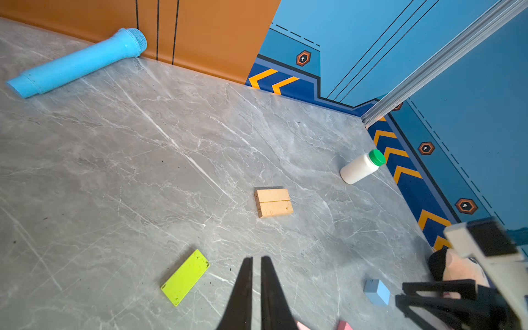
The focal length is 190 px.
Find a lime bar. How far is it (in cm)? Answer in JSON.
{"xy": [186, 277], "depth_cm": 25.0}
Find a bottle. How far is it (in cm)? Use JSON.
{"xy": [360, 168], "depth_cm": 48.5}
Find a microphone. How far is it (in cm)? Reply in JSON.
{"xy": [77, 61], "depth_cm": 31.3}
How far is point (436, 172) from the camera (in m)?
0.62
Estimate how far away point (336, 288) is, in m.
0.36
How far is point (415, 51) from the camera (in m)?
0.59
